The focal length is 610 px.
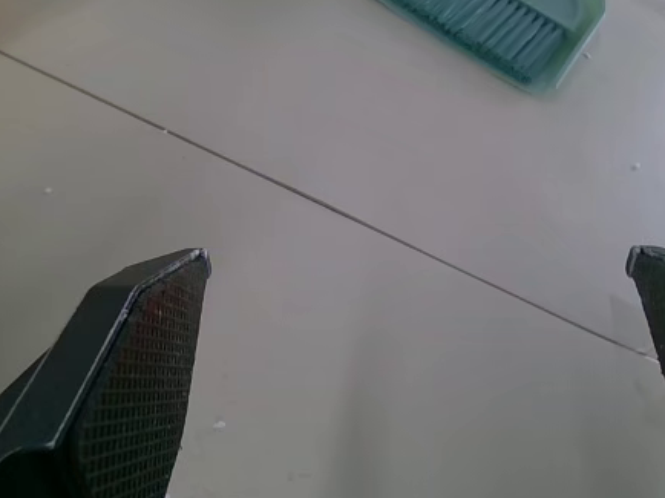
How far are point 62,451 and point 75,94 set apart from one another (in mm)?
257

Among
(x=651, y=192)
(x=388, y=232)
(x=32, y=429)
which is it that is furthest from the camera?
(x=651, y=192)

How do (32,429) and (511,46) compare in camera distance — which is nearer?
(32,429)

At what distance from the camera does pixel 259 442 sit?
0.205 meters

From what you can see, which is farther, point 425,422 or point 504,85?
point 504,85

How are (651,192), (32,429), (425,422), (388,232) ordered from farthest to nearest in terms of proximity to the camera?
1. (651,192)
2. (388,232)
3. (425,422)
4. (32,429)

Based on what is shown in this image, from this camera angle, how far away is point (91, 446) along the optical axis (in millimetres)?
60

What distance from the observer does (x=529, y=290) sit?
11.59 inches

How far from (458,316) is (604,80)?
0.293 m

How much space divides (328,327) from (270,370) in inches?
1.27

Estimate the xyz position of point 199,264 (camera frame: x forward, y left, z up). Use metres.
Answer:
(0.096, 0.021, -0.002)

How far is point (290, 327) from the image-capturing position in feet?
0.779

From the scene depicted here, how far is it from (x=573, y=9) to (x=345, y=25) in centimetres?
19.3

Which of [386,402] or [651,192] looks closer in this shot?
[386,402]

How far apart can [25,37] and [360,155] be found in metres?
0.176

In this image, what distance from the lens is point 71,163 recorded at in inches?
9.92

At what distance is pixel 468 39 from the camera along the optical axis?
1.320 feet

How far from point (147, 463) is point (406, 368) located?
0.179 m

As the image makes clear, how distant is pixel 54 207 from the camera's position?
0.772 ft

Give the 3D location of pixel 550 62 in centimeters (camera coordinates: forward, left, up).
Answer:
(41.8, -15.3, 13.1)

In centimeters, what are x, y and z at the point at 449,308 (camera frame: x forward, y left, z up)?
(27.0, -5.2, -2.7)

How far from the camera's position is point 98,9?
318mm

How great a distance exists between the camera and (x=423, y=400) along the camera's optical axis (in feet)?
0.774
